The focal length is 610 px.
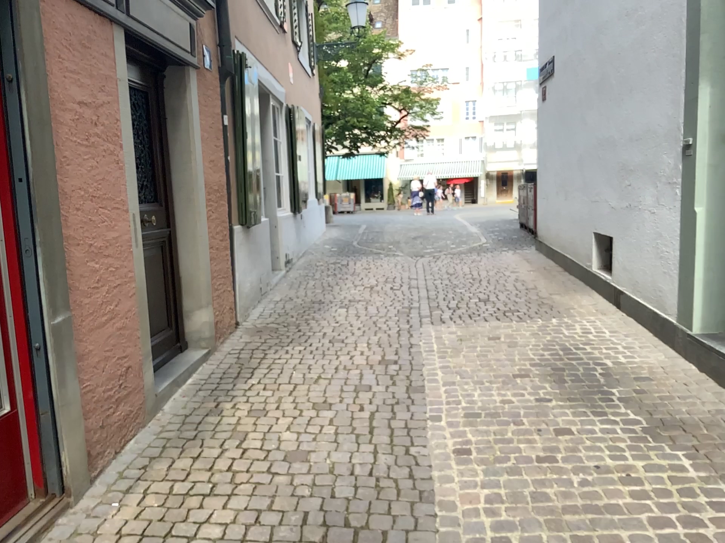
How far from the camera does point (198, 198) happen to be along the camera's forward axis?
173 inches

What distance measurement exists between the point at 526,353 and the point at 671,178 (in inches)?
60.6

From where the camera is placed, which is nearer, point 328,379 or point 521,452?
point 521,452

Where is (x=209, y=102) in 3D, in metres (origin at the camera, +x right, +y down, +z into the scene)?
(-1.10, -1.27, 4.55)

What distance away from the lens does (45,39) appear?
2.43 meters

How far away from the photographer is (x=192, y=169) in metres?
4.34

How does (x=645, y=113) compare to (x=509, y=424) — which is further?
(x=645, y=113)

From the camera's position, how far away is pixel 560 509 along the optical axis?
7.86 ft

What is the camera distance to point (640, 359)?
4.00 metres

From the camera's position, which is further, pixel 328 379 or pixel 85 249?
pixel 328 379

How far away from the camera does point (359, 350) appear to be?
178 inches

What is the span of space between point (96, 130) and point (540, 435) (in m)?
2.60

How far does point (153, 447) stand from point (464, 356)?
2.18 meters

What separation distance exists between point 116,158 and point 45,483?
5.03ft

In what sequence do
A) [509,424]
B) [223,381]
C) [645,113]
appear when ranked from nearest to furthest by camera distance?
[509,424] → [223,381] → [645,113]

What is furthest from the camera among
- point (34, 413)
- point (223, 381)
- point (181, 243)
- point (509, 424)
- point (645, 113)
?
point (645, 113)

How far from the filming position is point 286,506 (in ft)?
8.20

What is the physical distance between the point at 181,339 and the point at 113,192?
157 centimetres

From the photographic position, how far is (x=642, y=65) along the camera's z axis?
183 inches

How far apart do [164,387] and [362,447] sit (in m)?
1.38

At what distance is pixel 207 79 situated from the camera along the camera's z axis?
448cm

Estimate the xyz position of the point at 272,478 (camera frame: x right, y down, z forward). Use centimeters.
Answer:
(-38, 92, 272)

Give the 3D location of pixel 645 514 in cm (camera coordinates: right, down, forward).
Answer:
(111, 93, 233)
